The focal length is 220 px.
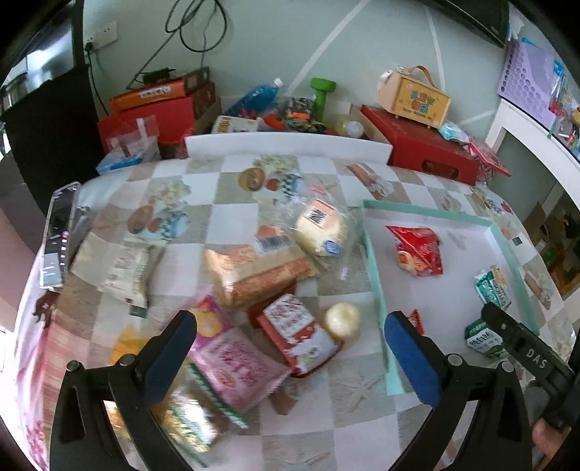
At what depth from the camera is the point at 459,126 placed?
0.569 m

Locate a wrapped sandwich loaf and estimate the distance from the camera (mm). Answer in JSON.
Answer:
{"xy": [254, 272], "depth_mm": 194}

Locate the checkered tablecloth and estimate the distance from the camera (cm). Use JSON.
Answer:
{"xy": [232, 174], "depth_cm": 31.7}

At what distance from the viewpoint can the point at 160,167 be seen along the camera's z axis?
31.8 cm

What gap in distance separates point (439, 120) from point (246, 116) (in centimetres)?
58.3

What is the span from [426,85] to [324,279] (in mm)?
629

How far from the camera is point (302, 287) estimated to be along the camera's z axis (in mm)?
225

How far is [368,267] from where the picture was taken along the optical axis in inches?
9.31

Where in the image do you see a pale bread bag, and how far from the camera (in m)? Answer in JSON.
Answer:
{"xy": [321, 228], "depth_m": 0.227}

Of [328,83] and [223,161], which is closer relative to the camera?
[223,161]

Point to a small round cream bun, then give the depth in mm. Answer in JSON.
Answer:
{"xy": [343, 321], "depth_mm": 171}

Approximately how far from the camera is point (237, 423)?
11.6cm

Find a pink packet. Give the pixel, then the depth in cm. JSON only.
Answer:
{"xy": [236, 366], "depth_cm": 14.4}

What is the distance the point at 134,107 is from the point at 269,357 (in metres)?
0.608

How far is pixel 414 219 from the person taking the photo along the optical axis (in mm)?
289

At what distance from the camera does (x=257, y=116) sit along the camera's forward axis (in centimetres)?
50.1

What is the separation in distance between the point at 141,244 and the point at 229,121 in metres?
0.359

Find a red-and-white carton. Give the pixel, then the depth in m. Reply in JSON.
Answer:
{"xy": [297, 330], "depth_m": 0.173}

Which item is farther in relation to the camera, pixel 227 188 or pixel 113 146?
pixel 113 146

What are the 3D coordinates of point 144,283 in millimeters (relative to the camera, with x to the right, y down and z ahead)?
(-152, 36, 197)

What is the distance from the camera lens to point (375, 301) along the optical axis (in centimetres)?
21.8

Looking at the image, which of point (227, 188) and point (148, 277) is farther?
point (227, 188)

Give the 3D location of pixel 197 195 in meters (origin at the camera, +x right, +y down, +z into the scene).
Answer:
(-0.130, -0.077, 0.291)
